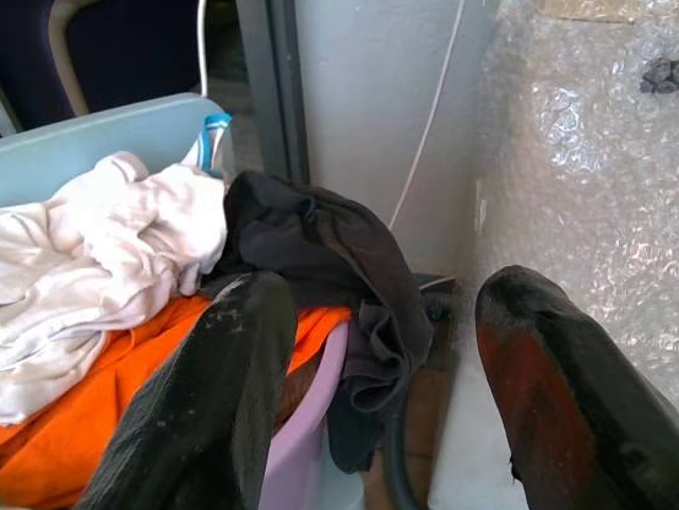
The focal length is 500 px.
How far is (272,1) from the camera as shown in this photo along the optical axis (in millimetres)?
793

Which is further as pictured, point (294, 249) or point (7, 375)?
point (294, 249)

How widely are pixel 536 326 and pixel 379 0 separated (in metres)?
0.844

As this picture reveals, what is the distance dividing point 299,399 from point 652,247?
9.43 inches

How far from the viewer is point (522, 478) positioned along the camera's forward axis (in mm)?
81

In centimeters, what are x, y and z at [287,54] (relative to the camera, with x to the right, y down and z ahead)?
(-8.6, -33.3, 83.6)

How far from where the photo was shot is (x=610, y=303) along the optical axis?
33.4 cm

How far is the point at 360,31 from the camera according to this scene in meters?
0.841

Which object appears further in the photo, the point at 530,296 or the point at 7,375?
the point at 7,375

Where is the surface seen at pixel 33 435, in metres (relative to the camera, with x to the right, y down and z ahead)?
(-0.171, 0.101, 0.279)

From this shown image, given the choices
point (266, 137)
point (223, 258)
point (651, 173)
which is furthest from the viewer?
point (266, 137)

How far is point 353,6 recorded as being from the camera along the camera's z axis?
81.8 centimetres

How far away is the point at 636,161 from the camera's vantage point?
281mm

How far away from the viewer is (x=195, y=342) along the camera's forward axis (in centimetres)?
7.1

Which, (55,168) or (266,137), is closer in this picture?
(55,168)

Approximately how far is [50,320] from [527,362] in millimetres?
308

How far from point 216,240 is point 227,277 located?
0.029 m

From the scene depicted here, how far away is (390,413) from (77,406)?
0.667 ft

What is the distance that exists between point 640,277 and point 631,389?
0.980ft

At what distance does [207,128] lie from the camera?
464 millimetres

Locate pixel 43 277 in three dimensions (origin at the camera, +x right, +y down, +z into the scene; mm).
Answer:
(-201, 15, 342)

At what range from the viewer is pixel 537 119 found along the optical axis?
1.006ft

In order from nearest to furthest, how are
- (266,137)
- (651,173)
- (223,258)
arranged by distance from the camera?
(651,173) → (223,258) → (266,137)
